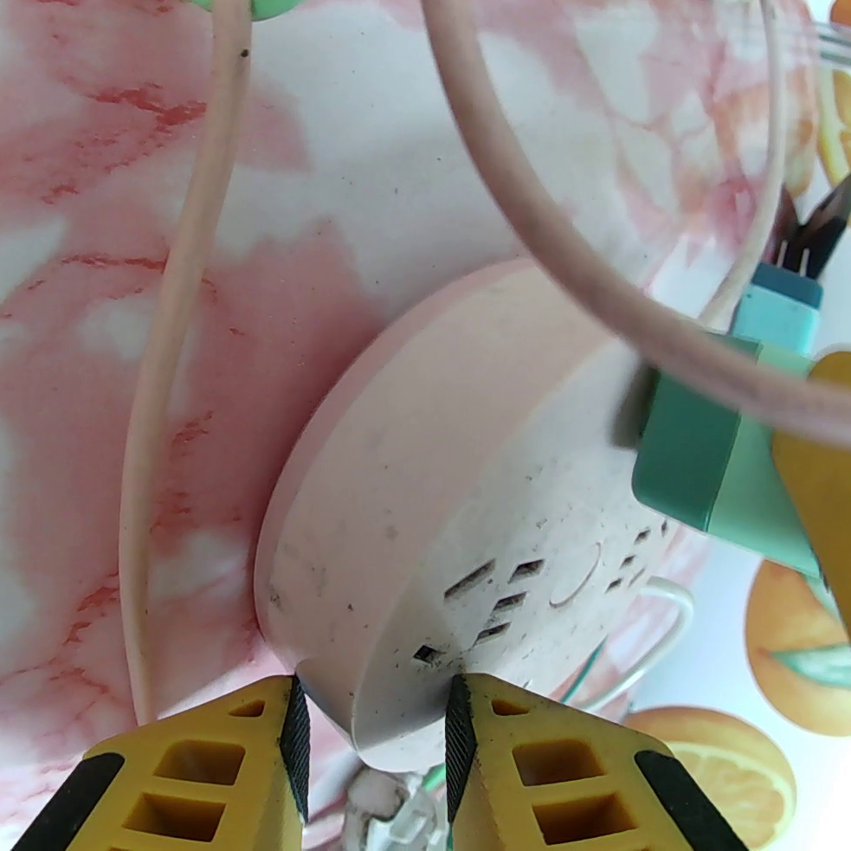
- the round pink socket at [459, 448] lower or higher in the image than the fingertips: Higher
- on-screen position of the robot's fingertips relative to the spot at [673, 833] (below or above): Above
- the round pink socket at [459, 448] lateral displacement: Right by 0.015 metres
